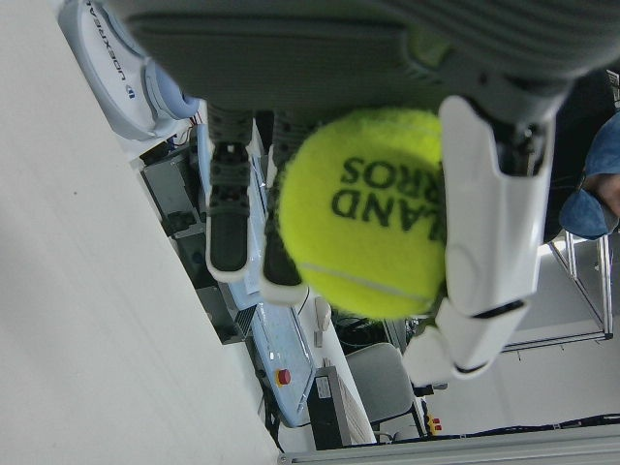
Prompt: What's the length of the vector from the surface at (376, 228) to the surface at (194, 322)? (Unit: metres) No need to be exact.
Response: I get 0.51m.

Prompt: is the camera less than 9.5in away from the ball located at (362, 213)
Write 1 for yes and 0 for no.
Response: 1

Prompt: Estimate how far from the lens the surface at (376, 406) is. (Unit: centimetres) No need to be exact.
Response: It's 180cm away.

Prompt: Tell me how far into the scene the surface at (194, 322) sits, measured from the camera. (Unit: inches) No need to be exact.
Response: Its depth is about 23in.

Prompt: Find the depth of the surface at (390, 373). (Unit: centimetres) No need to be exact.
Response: The surface at (390, 373) sits about 178cm away.

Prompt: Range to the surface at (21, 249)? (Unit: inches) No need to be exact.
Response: Roughly 14in from the viewpoint.

